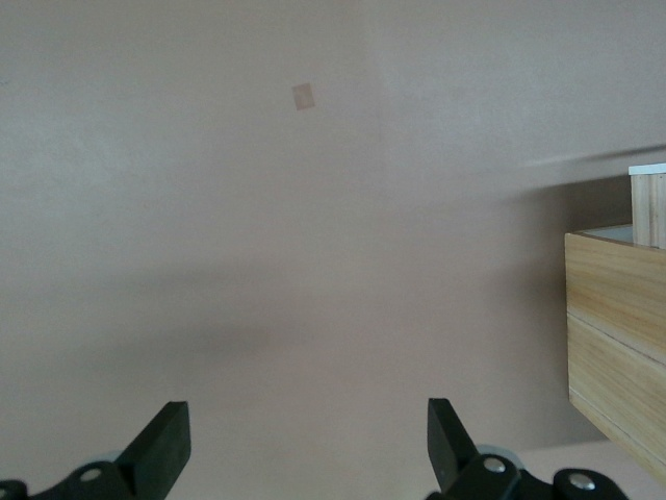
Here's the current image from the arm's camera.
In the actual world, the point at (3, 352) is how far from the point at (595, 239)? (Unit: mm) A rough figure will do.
About 809 millimetres
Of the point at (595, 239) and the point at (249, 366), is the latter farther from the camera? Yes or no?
Yes
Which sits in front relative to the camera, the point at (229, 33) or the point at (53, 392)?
The point at (229, 33)
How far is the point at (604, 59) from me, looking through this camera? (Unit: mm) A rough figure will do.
About 508 millimetres
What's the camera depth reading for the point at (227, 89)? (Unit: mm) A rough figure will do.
About 506 millimetres
